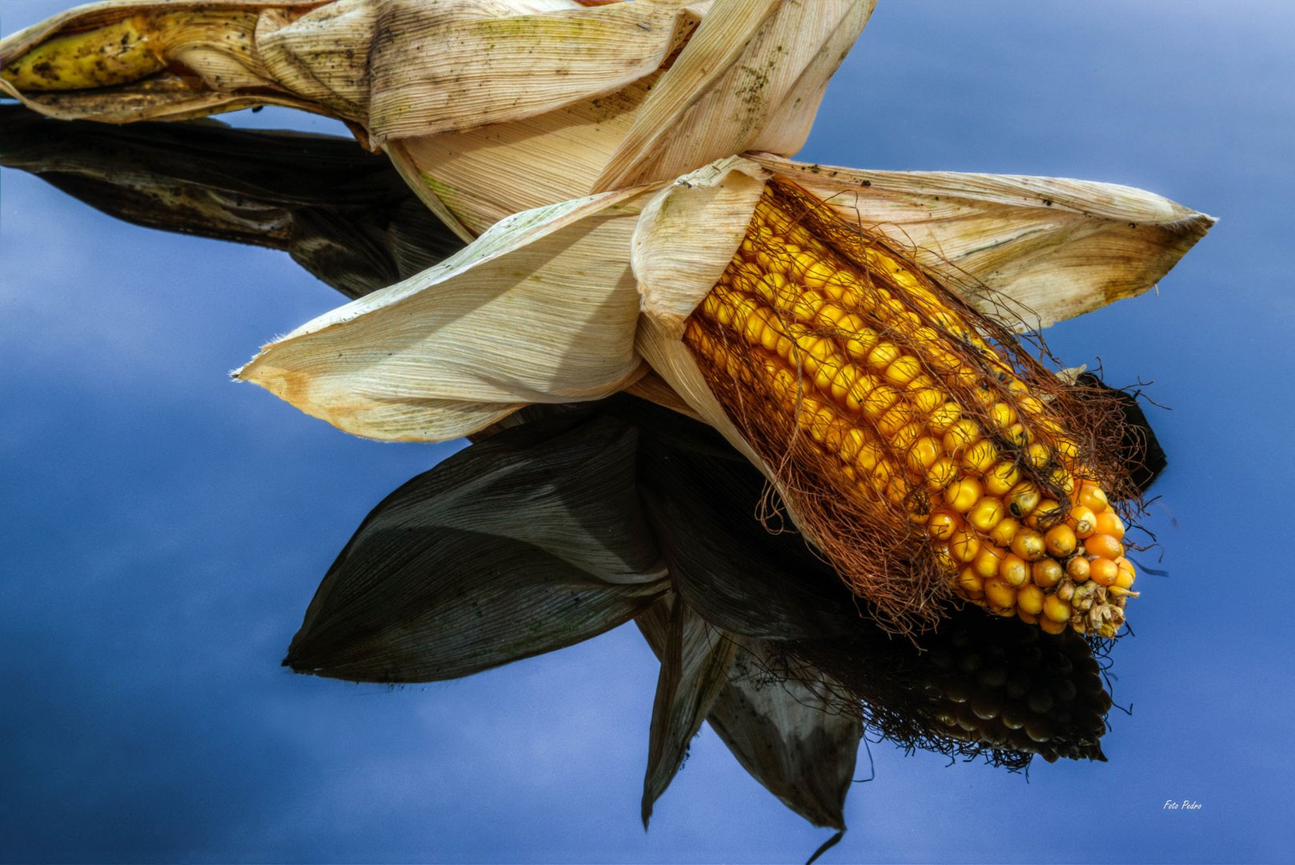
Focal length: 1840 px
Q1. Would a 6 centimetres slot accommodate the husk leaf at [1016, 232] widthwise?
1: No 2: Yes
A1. 2

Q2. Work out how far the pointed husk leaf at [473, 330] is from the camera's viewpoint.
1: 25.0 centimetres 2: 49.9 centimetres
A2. 2

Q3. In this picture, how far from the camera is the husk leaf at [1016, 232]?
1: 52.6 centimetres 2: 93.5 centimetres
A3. 1

